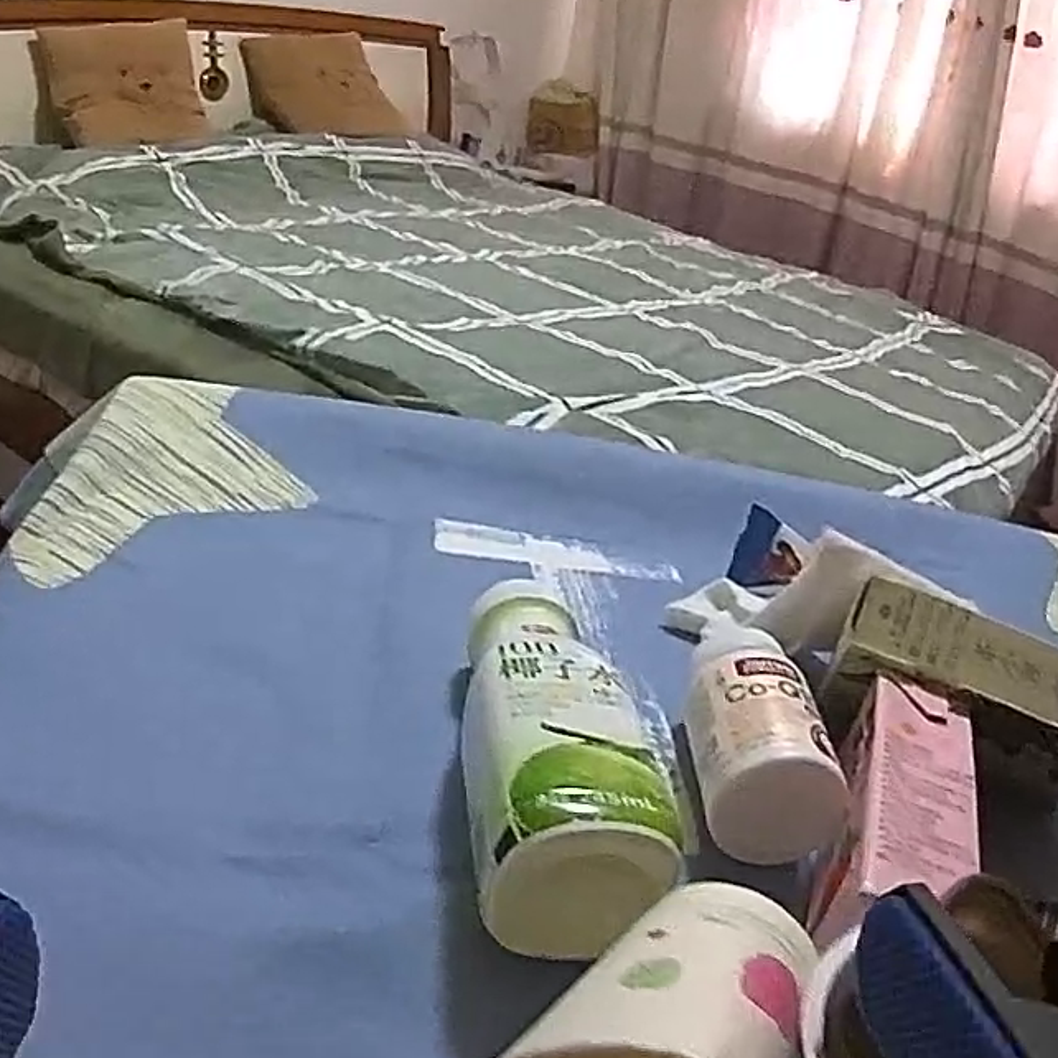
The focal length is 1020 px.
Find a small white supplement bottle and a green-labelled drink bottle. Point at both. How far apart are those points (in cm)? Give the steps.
Small white supplement bottle: pixel (760, 742), depth ≈ 30.9 cm
Green-labelled drink bottle: pixel (564, 783), depth ≈ 26.4 cm
Offset in the image plane ≈ 6.9 cm
Depth offset = 30.9 − 26.4 = 4.5 cm
Distance = √(offset in the image plane² + depth offset²) = √(6.9² + 4.5²) = 8.2 cm
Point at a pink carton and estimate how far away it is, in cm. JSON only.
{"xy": [912, 801], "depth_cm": 28.0}
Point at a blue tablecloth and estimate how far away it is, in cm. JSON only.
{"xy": [180, 791], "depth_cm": 31.6}
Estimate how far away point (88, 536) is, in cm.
43.6
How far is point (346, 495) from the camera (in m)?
0.49
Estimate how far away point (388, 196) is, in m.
2.33
